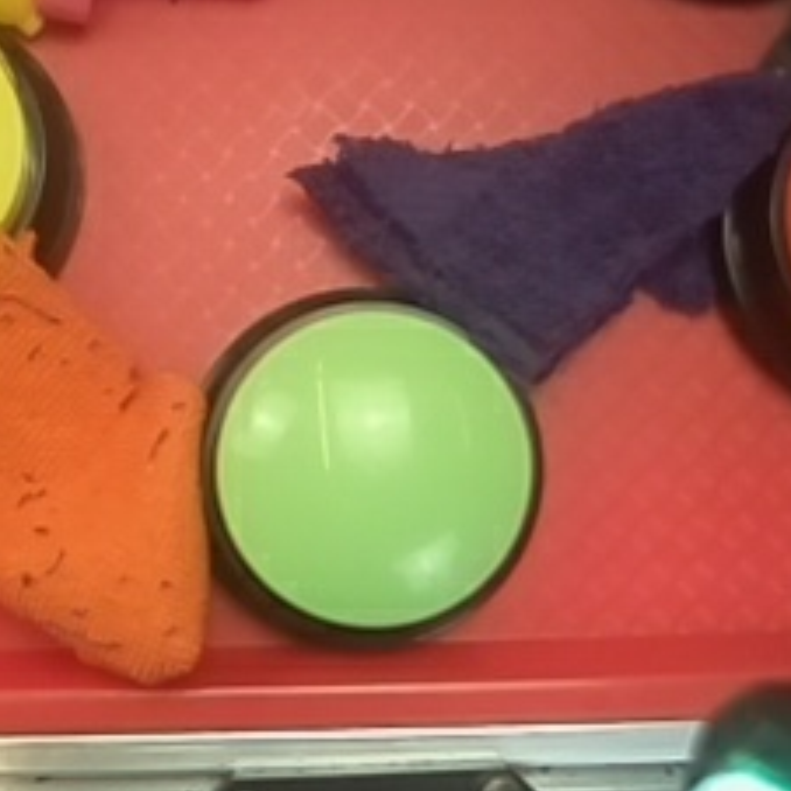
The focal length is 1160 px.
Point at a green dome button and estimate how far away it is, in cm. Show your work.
Location: (376, 474)
Endpoints: (372, 299), (372, 635)
Span in the image = 635 - 299 = 336 px
Physical span ≈ 7.5 cm
Distance = focal length · physical span / span in the image = 1160 · 7.5 / 336 = 25.9 cm
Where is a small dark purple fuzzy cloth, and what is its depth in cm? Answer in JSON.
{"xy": [523, 239], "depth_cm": 27.5}
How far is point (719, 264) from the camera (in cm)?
29.0
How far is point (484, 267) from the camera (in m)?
0.27
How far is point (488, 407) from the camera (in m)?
0.26
